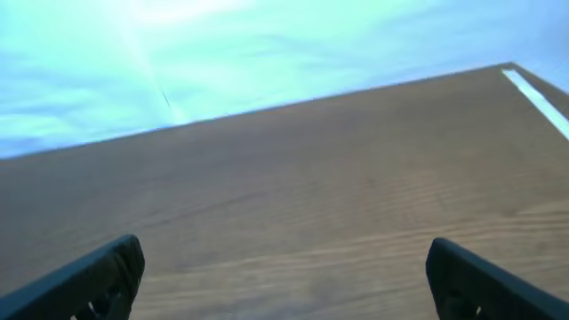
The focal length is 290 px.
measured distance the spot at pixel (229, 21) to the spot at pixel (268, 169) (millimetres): 236
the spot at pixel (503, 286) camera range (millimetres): 66
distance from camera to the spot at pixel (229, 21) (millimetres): 447
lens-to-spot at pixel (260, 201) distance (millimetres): 395
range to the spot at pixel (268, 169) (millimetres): 436
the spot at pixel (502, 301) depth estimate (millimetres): 65
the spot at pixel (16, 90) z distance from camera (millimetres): 475
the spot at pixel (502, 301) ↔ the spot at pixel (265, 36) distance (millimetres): 475
